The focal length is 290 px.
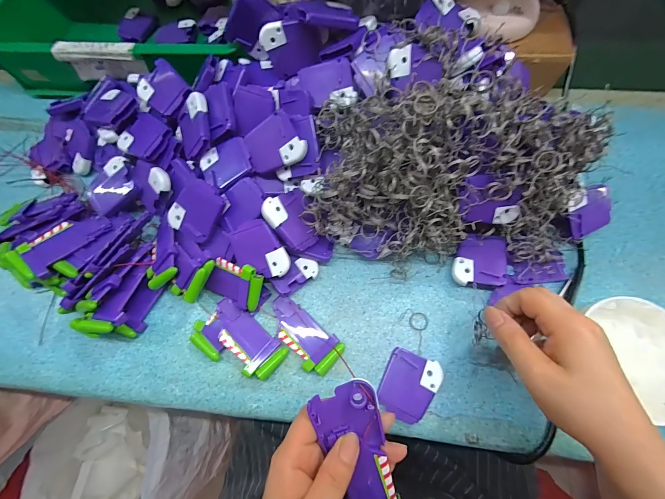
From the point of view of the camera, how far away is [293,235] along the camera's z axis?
305mm

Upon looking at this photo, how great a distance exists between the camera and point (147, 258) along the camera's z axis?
1.078ft

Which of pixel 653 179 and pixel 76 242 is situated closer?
pixel 76 242

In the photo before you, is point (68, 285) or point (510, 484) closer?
point (68, 285)

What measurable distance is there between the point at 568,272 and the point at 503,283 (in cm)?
8.4

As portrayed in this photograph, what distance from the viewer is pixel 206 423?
0.646m

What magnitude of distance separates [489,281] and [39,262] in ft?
1.512

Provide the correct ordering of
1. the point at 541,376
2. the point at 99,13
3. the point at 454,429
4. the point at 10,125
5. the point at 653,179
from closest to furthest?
1. the point at 541,376
2. the point at 454,429
3. the point at 653,179
4. the point at 10,125
5. the point at 99,13

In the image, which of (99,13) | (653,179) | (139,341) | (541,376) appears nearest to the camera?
(541,376)

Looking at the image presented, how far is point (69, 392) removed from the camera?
304mm

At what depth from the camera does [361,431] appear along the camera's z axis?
0.229 m

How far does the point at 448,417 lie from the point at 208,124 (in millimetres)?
384

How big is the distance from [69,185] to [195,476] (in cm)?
60.3

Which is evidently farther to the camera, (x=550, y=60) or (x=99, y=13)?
(x=99, y=13)

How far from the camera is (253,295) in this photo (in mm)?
301

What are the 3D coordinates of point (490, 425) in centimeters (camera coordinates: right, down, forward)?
(15.0, 16.6, 27.7)

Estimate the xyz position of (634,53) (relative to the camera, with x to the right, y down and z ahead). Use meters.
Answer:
(0.651, -0.424, 0.632)

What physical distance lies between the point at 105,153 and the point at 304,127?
0.834 feet

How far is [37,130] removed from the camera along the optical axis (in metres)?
0.412

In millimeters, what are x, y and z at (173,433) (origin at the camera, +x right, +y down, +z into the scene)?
(-314, 363, 578)

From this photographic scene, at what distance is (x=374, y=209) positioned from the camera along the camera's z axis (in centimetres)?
29.5

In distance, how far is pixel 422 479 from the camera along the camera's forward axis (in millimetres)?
386

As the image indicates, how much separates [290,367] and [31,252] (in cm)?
29.2
